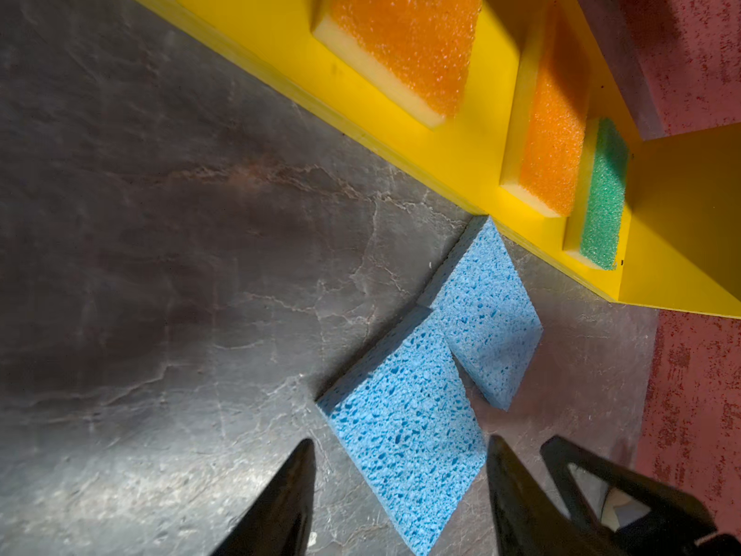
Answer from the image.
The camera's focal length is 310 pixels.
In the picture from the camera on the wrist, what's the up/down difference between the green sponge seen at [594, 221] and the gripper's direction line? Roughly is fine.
Up 6 mm
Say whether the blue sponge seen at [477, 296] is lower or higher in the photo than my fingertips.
Higher
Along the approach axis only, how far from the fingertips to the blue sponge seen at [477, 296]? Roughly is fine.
About 114 mm
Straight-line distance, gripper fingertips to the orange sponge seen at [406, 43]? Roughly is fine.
About 146 mm
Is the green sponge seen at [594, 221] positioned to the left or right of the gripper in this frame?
Right
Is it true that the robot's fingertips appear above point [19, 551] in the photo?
Yes
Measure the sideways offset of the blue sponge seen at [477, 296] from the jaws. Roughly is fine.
Right 51 mm
